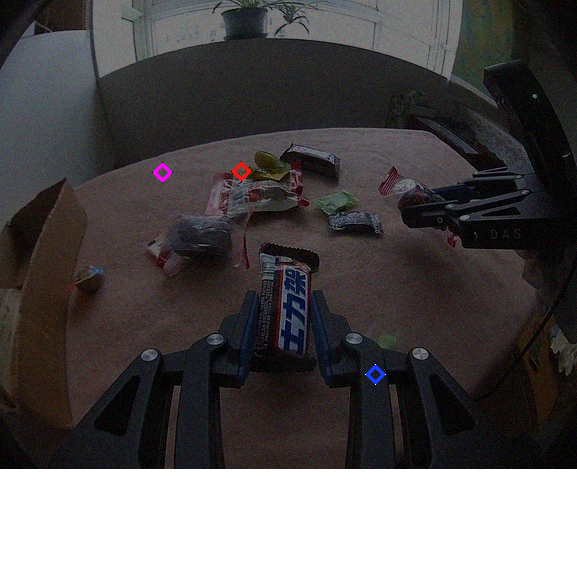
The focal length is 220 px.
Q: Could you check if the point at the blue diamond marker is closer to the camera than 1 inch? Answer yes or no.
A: No.
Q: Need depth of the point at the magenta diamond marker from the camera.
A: In camera coordinates, the point at the magenta diamond marker has a depth of 10.0 inches.
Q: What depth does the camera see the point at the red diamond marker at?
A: The distance between the camera and the point at the red diamond marker comes out to 9.9 inches.
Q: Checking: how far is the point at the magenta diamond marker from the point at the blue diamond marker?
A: The Euclidean distance from the point at the magenta diamond marker to the point at the blue diamond marker measures 12.0 inches.
